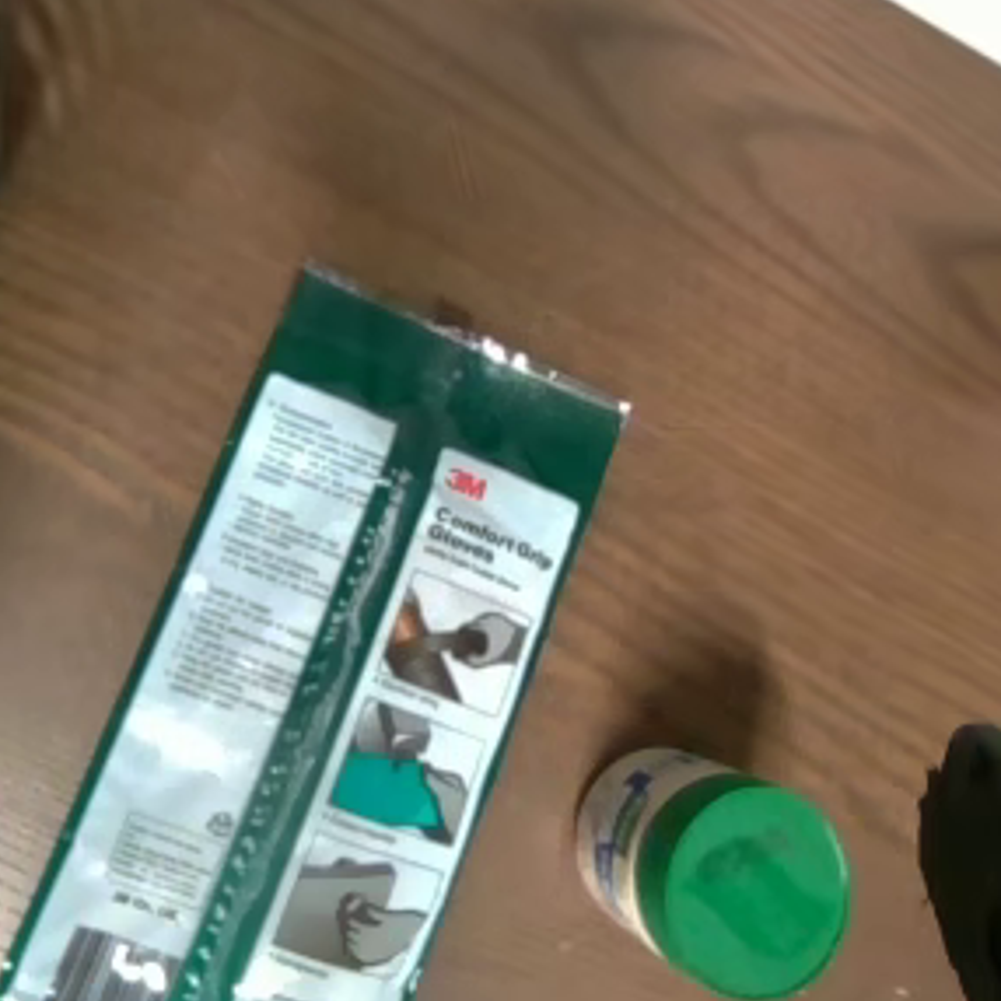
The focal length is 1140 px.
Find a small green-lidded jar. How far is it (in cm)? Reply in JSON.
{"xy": [712, 866], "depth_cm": 35.8}
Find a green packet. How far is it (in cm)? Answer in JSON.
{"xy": [292, 771], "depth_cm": 39.4}
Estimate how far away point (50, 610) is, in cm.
39.7
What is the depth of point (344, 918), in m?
0.39
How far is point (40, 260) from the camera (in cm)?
41.5
